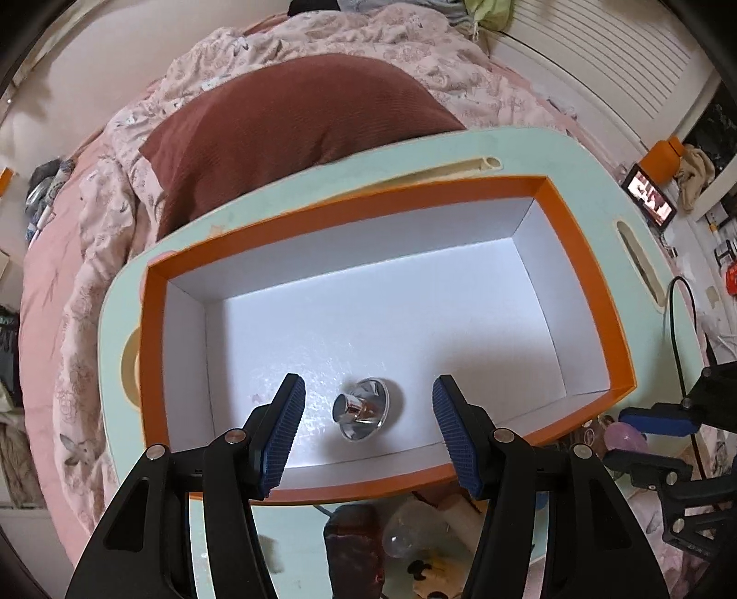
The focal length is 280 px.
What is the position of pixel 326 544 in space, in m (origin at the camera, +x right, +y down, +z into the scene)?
(-0.020, 0.120, 0.105)

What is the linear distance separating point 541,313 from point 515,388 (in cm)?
5.5

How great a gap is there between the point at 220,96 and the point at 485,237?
0.911ft

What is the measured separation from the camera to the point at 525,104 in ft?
1.159

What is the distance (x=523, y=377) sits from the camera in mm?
158

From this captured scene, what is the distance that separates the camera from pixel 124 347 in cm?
19.5

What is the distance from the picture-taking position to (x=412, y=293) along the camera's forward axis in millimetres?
182

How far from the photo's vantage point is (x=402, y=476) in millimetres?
99

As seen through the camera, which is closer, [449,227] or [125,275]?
[449,227]

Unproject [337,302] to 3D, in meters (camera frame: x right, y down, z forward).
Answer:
(-0.019, -0.004, 0.184)

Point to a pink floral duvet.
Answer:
(368, 42)

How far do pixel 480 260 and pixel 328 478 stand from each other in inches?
6.47

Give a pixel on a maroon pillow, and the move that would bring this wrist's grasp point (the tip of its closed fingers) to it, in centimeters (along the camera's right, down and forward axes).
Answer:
(285, 120), offset (-6.8, -19.5, 6.5)

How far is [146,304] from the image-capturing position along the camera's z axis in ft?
0.421

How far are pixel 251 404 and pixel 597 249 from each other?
0.298m

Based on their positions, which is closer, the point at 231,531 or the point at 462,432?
the point at 231,531

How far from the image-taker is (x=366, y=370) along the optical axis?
0.169 m

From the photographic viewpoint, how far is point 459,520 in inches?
4.68

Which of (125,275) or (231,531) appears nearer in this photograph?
(231,531)
